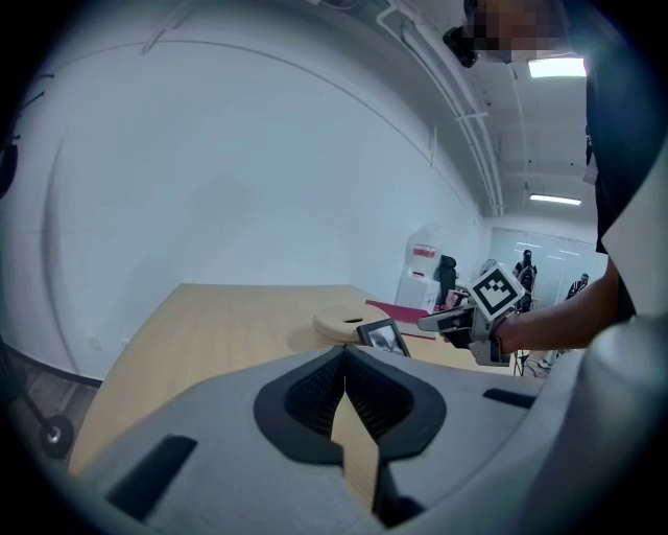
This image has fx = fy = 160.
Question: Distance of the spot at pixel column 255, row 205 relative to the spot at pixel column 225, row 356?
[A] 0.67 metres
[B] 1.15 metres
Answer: A

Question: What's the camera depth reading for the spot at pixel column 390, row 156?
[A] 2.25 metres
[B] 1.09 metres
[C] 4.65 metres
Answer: B

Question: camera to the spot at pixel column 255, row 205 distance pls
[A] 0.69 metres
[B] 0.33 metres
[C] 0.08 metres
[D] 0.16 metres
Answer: A

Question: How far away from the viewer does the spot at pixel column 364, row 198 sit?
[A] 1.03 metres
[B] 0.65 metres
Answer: A

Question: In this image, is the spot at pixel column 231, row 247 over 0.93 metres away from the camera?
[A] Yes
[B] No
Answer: B

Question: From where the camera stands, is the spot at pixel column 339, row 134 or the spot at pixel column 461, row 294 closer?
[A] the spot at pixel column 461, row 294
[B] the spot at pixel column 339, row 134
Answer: B

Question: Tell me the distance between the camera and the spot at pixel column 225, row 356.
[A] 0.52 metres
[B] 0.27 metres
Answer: B

